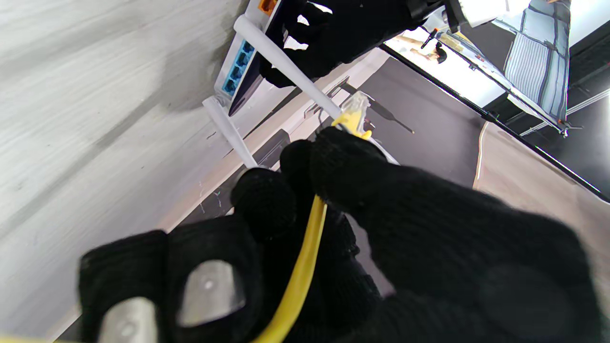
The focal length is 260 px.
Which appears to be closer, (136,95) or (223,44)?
(136,95)

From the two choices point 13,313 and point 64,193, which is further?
point 13,313

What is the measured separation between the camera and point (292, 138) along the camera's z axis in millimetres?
615

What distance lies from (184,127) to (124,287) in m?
0.268

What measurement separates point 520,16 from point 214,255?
2.480m

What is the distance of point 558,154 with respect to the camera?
11.271 feet

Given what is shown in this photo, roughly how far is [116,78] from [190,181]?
0.923 feet

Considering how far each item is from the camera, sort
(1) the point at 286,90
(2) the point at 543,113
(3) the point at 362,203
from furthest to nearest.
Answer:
(2) the point at 543,113 > (1) the point at 286,90 > (3) the point at 362,203

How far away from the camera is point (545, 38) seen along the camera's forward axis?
1672 millimetres

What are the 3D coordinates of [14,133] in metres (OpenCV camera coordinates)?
(-0.156, -0.021, 0.138)

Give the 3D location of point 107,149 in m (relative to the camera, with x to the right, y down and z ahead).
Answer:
(-0.159, -0.019, 0.212)

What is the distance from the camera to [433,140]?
2.570 ft

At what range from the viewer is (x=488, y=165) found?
81.1 centimetres

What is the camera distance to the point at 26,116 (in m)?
0.139

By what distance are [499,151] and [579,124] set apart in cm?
391.8

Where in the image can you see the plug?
(353,110)

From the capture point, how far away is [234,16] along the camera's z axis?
24.4cm

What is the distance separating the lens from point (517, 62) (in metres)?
1.492
